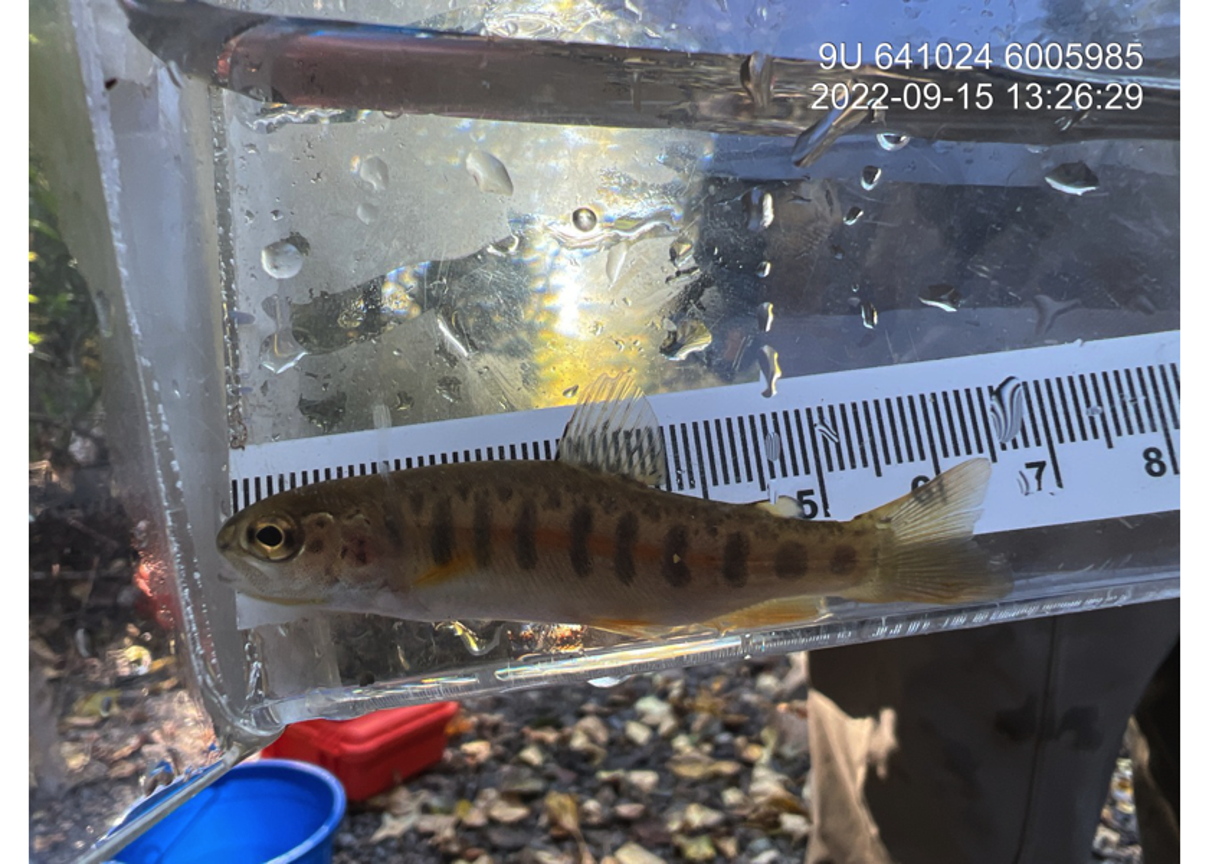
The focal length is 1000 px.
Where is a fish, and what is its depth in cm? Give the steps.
Location: (603, 542)
Endpoints: (218, 536), (1006, 570)
Apparent size = sqrt((1006 - 218)^2 + (570 - 536)^2) = 789 px
Real size ≈ 6.2 cm
Distance = focal length * real size / apparent size = 1000 * 6.2 / 789 = 7.9 cm
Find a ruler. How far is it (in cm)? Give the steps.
Location: (849, 439)
Endpoints: (231, 461), (1173, 425)
Apparent size = sqrt((1173 - 231)^2 + (461 - 425)^2) = 943 px
Real size ≈ 8.7 cm
Distance = focal length * real size / apparent size = 1000 * 8.7 / 943 = 9.2 cm
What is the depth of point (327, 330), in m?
0.089
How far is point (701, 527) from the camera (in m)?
0.078
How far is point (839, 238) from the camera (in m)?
0.099
